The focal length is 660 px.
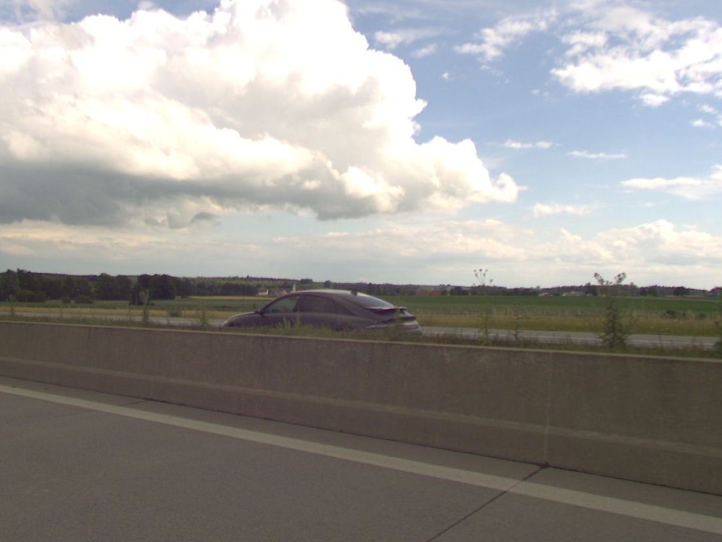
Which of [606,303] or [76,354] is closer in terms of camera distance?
[606,303]

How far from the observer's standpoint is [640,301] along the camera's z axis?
23.0 feet

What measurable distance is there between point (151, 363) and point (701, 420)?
6149 mm

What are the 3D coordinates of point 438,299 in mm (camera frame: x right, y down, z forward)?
(1359, 506, 12346)

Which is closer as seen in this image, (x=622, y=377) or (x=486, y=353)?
(x=622, y=377)

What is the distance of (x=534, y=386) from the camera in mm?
5719

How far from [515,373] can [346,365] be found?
67.6 inches

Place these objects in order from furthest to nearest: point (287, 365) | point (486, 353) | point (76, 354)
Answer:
point (76, 354) → point (287, 365) → point (486, 353)

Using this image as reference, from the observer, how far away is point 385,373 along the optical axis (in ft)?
21.5

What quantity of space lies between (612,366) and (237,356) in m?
4.01

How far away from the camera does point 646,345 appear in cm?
580

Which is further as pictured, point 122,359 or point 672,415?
point 122,359

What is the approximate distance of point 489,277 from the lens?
7.76 metres

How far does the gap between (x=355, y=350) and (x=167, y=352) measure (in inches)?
112

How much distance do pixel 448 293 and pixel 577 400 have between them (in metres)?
6.98

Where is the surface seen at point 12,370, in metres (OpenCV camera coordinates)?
(-5.78, 1.61, 10.19)

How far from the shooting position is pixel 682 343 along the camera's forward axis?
5.68 meters

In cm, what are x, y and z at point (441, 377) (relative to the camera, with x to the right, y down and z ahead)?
(71, 94, 617)

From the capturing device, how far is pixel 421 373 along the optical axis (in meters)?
6.36

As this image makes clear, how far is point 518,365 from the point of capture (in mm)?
5828

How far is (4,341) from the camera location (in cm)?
1056

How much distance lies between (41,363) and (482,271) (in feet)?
22.6

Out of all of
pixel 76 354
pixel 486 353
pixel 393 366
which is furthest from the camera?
pixel 76 354
